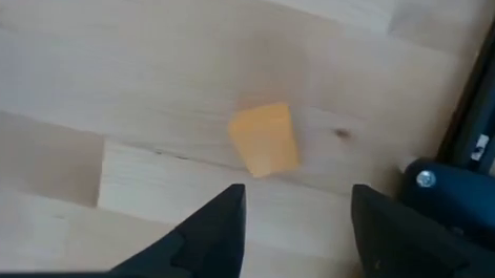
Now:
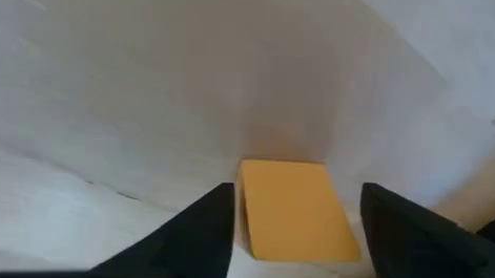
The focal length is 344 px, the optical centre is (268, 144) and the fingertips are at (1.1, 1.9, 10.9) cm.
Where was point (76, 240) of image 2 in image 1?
[163, 199]
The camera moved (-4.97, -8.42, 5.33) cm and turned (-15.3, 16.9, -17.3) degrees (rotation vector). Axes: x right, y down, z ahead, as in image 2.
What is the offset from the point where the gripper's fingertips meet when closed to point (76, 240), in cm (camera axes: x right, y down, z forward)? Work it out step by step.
Match in image 1: (163, 199)
Lens distortion: small
Without the rotation = (163, 199) rotated by (15.3, -16.9, 17.3) degrees = (38, 52)
Parallax in y = 52 - 240 = -188 px
Pixels from centre = 52 - 144 = -92 px
Depth = (focal length * move down - pixels from centre * move ahead) / parallax = (344 * (-8.42) - (-92) * 5.33) / (-188) = (-2896.48 - (-490.36)) / (-188) = -2406.12 / (-188) = 12.8 cm
Right of the camera ~ -7.3 cm
Down from the camera ~ 3.7 cm
From the fingertips = (right, down, depth) - fingertips = (-7.3, 3.7, 12.8) - (1.1, 1.9, 10.9) = (-8.4, 1.8, 1.9) cm
If I closed now, would that point be between the fingertips? no
